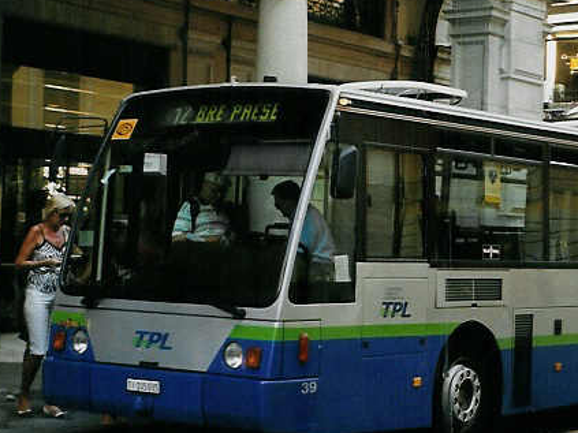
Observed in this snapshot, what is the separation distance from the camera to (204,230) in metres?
9.63

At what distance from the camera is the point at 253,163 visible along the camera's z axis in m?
9.70

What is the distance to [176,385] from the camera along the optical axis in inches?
373

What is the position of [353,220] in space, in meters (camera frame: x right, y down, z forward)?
(0.46, 0.03, 9.80)

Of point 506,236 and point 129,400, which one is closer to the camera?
point 129,400

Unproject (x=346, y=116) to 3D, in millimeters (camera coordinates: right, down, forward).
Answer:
(410, -714, 9762)

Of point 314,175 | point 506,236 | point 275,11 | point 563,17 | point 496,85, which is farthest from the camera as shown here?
point 563,17

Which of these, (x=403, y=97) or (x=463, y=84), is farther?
(x=463, y=84)

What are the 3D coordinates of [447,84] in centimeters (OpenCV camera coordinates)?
(299, -251, 2565)

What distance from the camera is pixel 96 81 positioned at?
18602 mm

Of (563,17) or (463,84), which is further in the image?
(563,17)

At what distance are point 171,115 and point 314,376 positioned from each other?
226cm

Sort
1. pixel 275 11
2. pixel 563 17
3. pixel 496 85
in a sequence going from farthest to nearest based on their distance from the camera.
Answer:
pixel 563 17
pixel 496 85
pixel 275 11

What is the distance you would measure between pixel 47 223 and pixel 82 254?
52.0 inches

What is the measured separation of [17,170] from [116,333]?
812 centimetres

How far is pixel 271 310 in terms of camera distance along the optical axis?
9.23m

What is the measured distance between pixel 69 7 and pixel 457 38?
199 inches

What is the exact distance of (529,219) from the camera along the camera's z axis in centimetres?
1179

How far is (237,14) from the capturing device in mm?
20194

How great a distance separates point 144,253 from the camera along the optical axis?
32.5ft

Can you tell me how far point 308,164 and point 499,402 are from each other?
3152 millimetres

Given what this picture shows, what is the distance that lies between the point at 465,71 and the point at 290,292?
30.1 ft

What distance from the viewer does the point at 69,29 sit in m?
18.0
